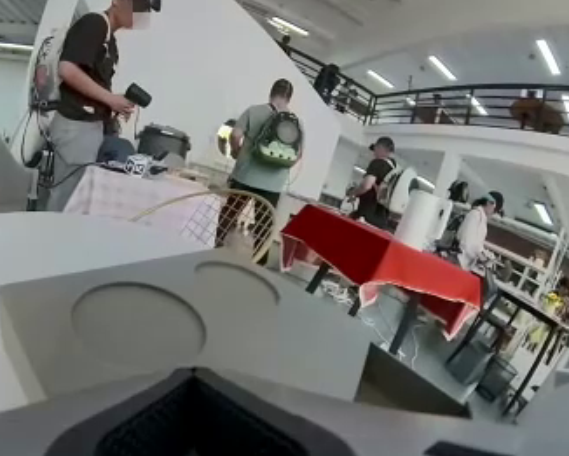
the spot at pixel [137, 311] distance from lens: 0.13 metres
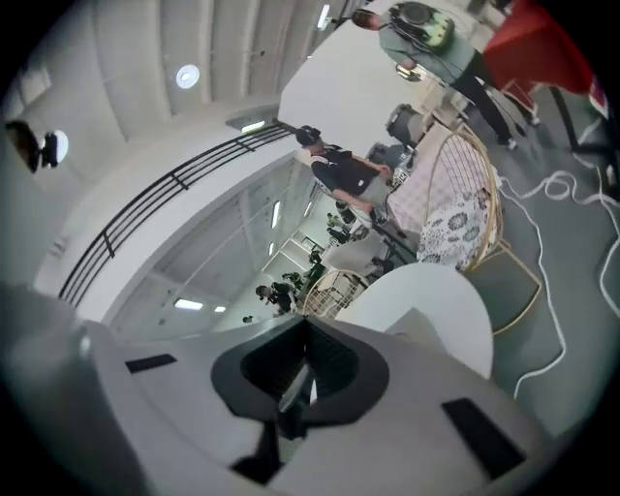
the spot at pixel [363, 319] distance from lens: 0.41 metres
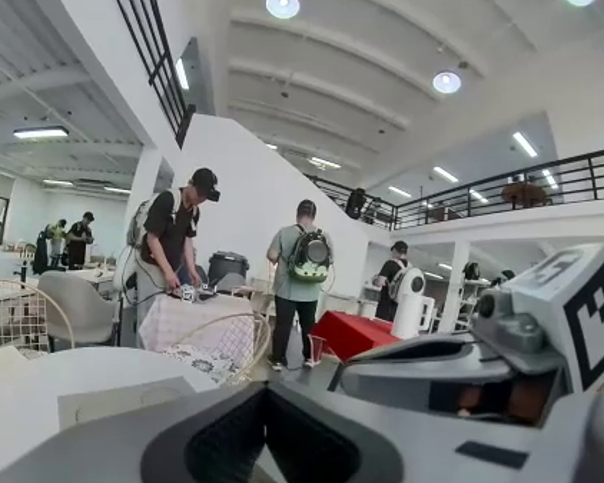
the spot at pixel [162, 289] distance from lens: 1.32 metres
